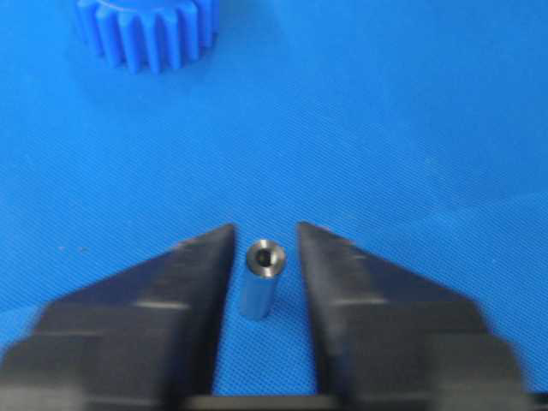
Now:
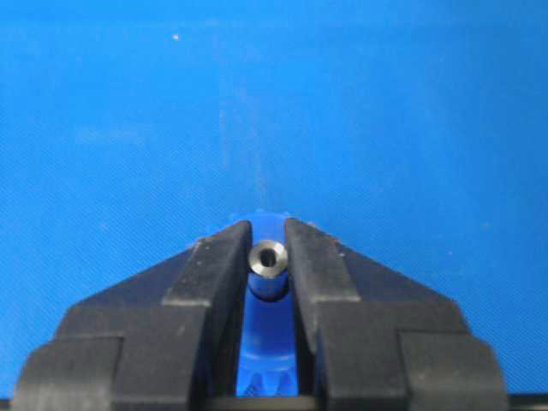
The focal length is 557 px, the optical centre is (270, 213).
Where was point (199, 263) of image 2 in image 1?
on the gripper
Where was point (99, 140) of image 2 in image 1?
out of view
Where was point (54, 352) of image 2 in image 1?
on the gripper
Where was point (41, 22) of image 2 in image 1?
out of view
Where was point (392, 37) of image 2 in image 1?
out of view
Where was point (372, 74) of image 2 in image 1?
out of view
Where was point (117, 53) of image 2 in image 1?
out of view
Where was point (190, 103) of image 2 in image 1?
out of view
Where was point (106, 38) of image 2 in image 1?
out of view
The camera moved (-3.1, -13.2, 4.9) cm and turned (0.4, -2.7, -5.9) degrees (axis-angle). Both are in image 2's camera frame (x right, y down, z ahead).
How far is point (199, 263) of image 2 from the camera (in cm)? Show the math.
Same point in image 1: it moves with the camera, so can't triangulate
Estimated depth ≈ 11.1 cm
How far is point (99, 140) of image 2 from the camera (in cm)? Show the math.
Same point in image 1: out of view, so can't triangulate
Estimated depth ≈ 24.3 cm
